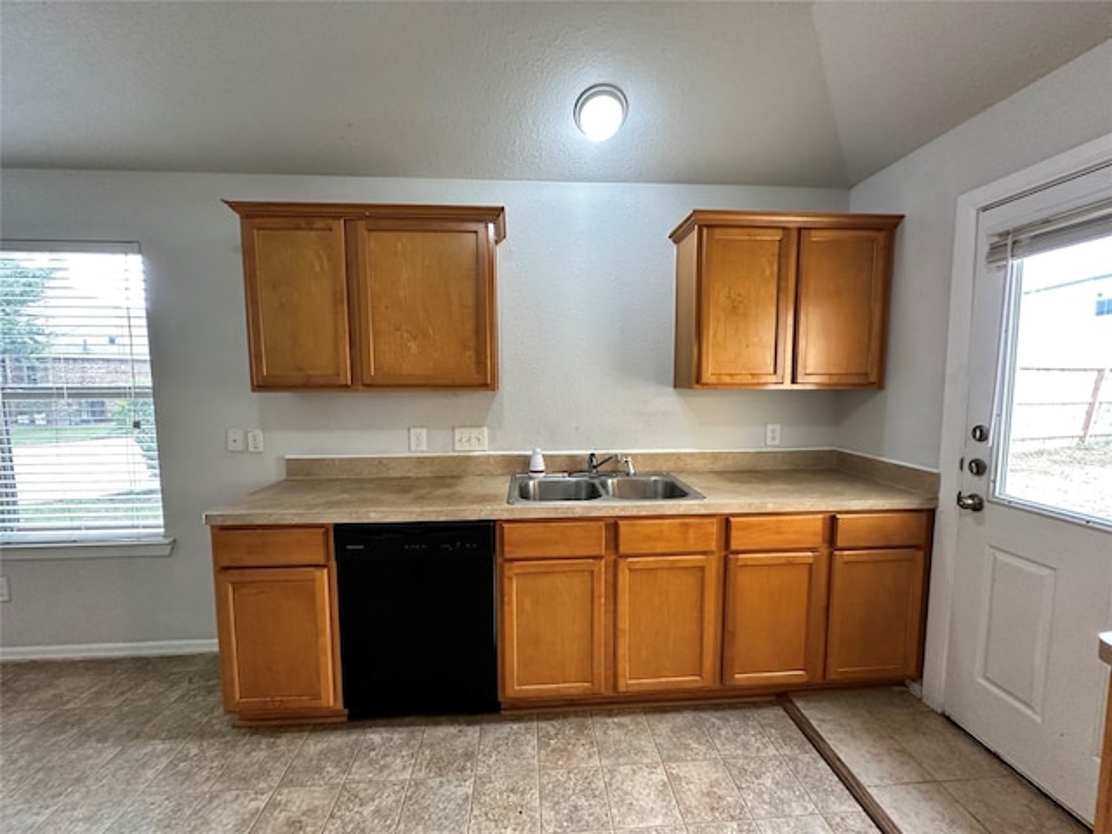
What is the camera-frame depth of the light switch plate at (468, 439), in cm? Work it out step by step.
Edge pixels: (453, 439), (488, 439)
True size across the view ≈ 19.0 cm
Size in pixels = 488 - 453 = 35 px
Focal length ≈ 460 px
Distance = focal length * true size / size in pixels = 460 * 19.0 / 35 = 249.7 cm
